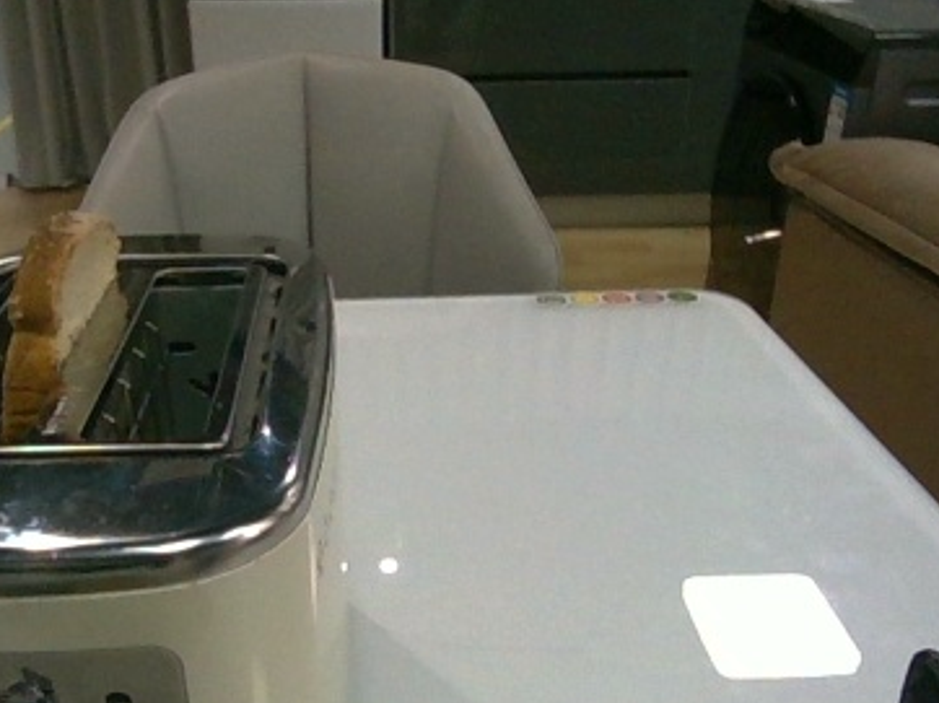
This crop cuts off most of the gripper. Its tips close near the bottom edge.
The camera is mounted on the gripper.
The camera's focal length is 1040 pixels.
Depth-wise, along the approach, the bread at (58, 317) lies in front of the fingers by 0.234 m.
The bread at (58, 317) is positioned to the gripper's left.
